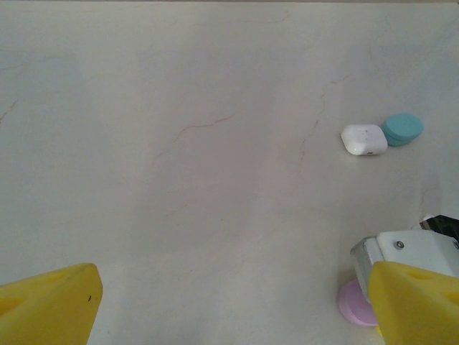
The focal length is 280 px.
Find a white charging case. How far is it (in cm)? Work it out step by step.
Position in the image: (362, 139)
Edges: (342, 139), (386, 139)
Span in pixels = 386 - 342 = 44 px
True span ≈ 5.8 cm
Depth = focal length × true span / span in pixels = 280 × 5.8 / 44 = 36.9 cm
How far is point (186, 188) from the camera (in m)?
0.32
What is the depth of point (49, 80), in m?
0.37
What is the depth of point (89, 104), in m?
0.36
